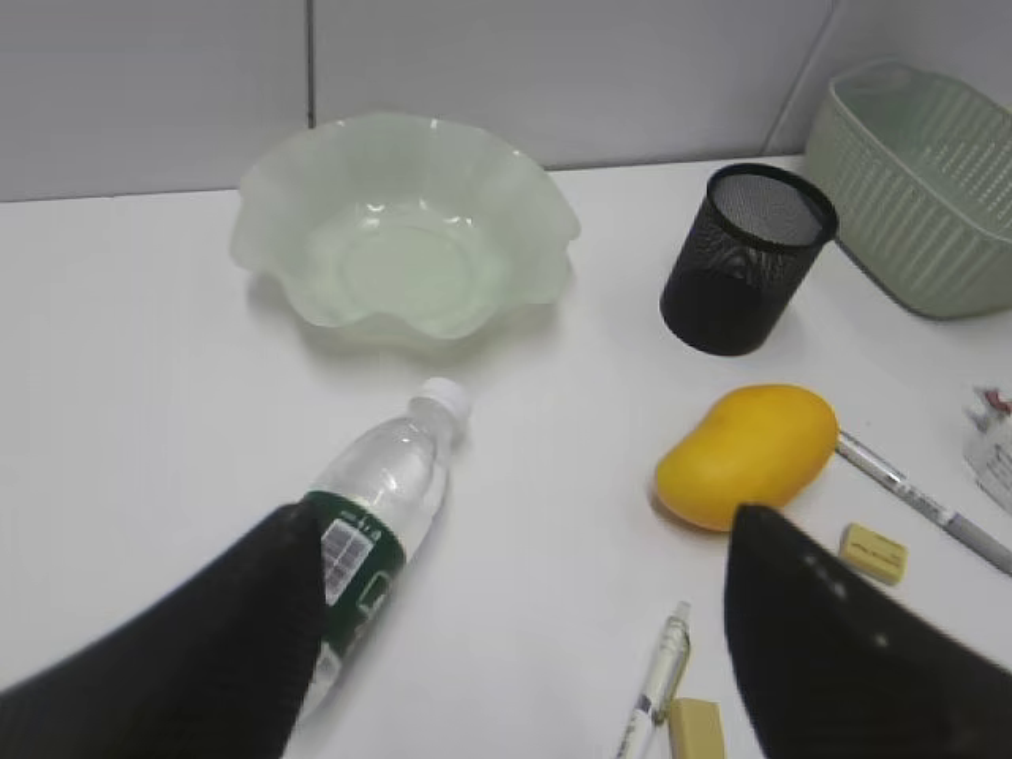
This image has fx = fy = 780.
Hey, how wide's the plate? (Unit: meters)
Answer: 0.207 m
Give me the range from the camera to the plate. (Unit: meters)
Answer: 0.556 m
